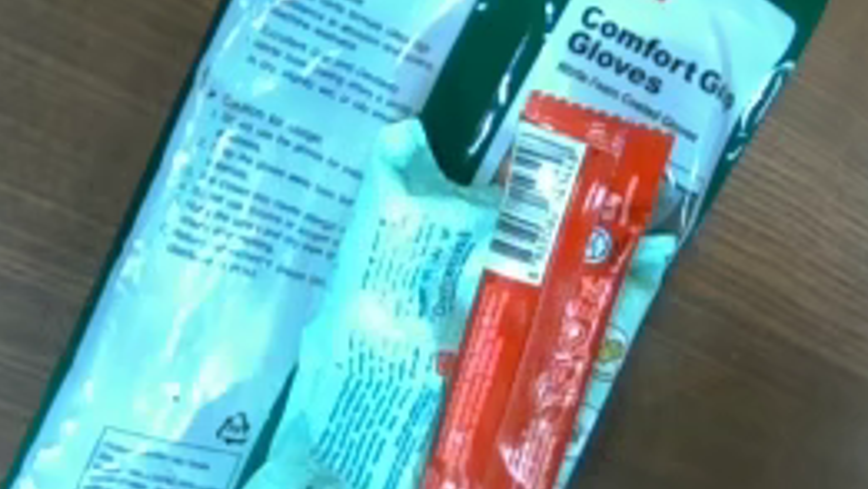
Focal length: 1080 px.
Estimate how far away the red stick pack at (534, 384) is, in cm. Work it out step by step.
True span ~ 2.7 cm
Opposite edges: (461, 360), (581, 400)
Span in pixels = sqrt((581 - 461)**2 + (400 - 360)**2) = 126 px
Depth = focal length * true span / span in pixels = 1080 * 2.7 / 126 = 23.1 cm
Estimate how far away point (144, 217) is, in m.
0.241
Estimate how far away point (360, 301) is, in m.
0.234
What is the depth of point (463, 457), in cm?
23.1
